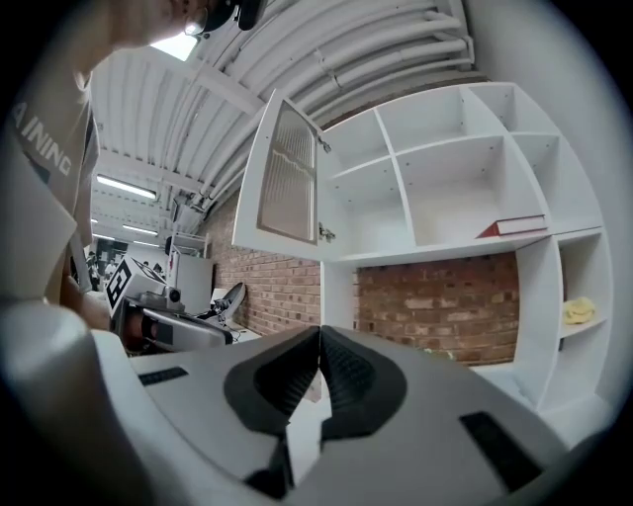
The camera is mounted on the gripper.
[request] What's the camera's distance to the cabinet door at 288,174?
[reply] That's 16.0 in.
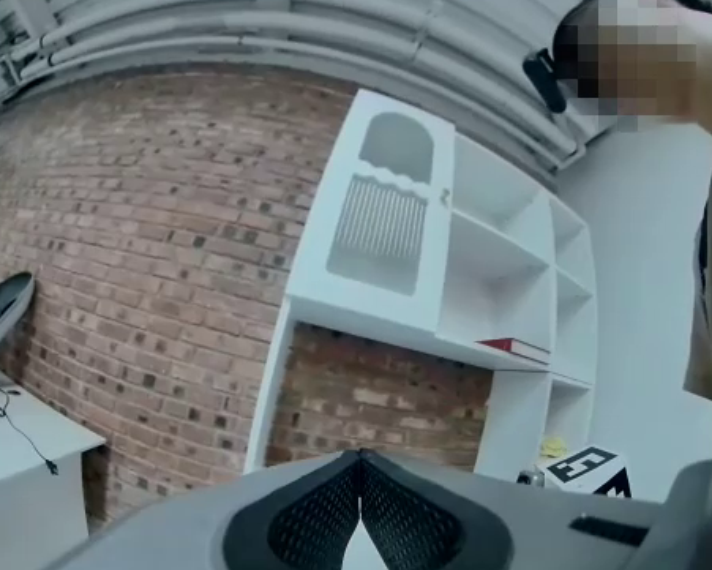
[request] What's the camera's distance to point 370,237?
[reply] That's 19.2 in.
